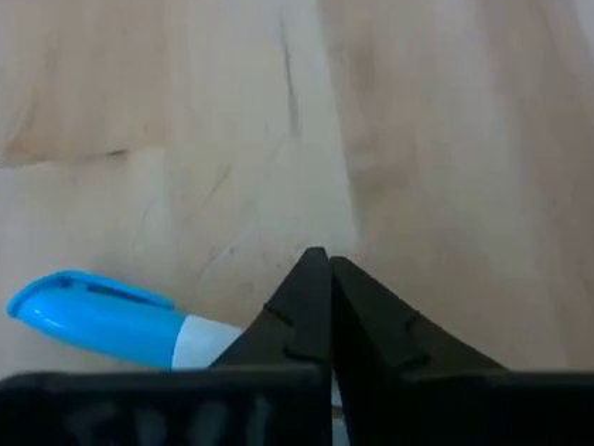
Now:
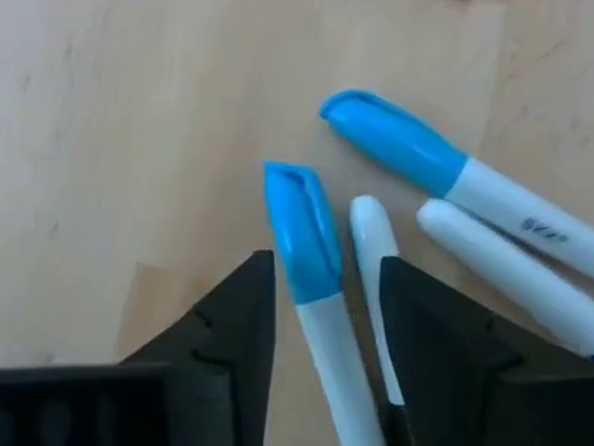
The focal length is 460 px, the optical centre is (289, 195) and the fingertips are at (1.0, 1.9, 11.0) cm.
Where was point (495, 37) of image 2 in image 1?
[161, 182]
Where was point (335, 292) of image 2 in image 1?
out of view
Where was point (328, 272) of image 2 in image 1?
out of view
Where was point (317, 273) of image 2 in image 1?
out of view
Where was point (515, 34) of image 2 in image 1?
[180, 174]
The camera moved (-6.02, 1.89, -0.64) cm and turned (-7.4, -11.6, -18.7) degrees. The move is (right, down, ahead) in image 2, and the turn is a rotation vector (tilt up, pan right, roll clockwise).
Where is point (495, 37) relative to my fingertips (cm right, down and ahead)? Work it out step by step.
Same point in image 1: (161, 182)
Lens distortion: small
With the camera's turn undone = (161, 182) rotated by (7.4, 11.6, 18.7) degrees = (275, 99)
Parallax in x = 275 - 495 = -220 px
Pixels from centre = 275 - 289 = -14 px
Depth = (focal length * move right - pixels from centre * move ahead) / parallax = (460 * (-6.02) - (-14) * (-0.64)) / (-220) = (-2769.2 - 8.96) / (-220) = -2778.16 / (-220) = 12.6 cm
Right of the camera = (x - centre x) * depth / focal length = (495 - 289) * 12.6 / 460 = 5.6 cm
Down from the camera = (y - centre y) * depth / focal length = (37 - 195) * 12.6 / 460 = -4.3 cm
Offset = (right, down, depth) - fingertips = (5.6, -4.3, 12.6) - (1.0, 1.9, 11.0) = (4.6, -6.2, 1.6) cm
Between the fingers? no
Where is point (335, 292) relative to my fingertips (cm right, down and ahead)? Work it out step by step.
Same point in image 1: out of view, so can't triangulate
Estimated depth ~ 11.4 cm
Right of the camera = (x - centre x) * depth / focal length = (335 - 289) * 11.4 / 460 = 1.1 cm
Down from the camera = (y - centre y) * depth / focal length = (292 - 195) * 11.4 / 460 = 2.4 cm
Offset = (right, down, depth) - fingertips = (1.1, 2.4, 11.4) - (1.0, 1.9, 11.0) = (0.1, 0.5, 0.4) cm
Between the fingers? yes
